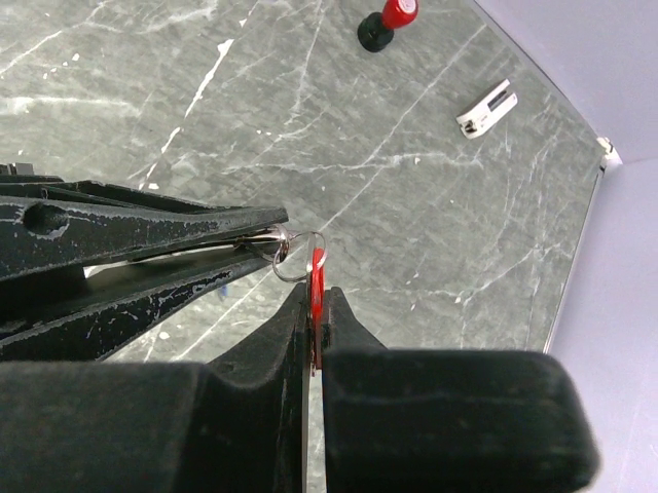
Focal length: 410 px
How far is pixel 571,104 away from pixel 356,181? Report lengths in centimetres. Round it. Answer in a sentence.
The actual distance between pixel 571,104 and pixel 356,181 is close to 45 centimeters.
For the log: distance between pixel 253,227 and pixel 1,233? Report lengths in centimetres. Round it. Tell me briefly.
Straight-line distance, pixel 253,227 to pixel 1,233: 7 centimeters.
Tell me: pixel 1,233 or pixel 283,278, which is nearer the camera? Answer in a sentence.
Between pixel 1,233 and pixel 283,278, the lens is nearest to pixel 1,233.
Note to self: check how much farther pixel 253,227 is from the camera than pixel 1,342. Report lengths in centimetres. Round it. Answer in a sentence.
The depth gap between pixel 1,342 and the farther pixel 253,227 is 5 centimeters.
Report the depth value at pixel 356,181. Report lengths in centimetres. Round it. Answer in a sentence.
Seen from the camera, pixel 356,181 lies at a depth of 48 centimeters.
